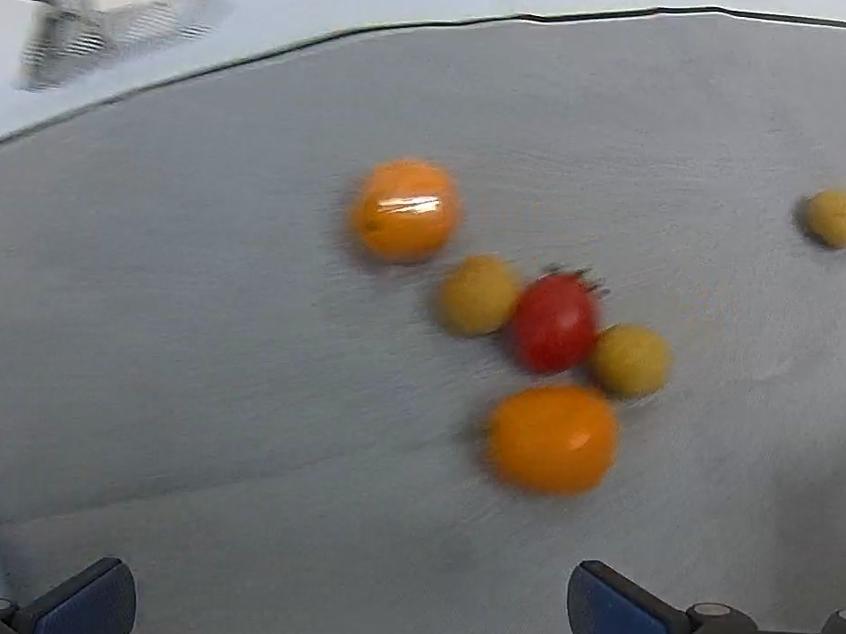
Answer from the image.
Q: If the orange at (403, 209) is pushed straight away from the red tomato at (554, 324), which way does the orange at (403, 209) slide in the image, left or right?
[A] left
[B] right
A: [A] left
Q: A vertical partition drawn in the image halfway between the orange at (403, 209) and the red tomato at (554, 324) splits the picture in two. Which part holds the orange at (403, 209): right or left?
[A] left
[B] right
A: [A] left
Q: If the photo were flipped upside down, which of the red tomato at (554, 324) or the orange at (403, 209) would end up nearer the bottom edge?
[A] the red tomato
[B] the orange
A: [B] the orange
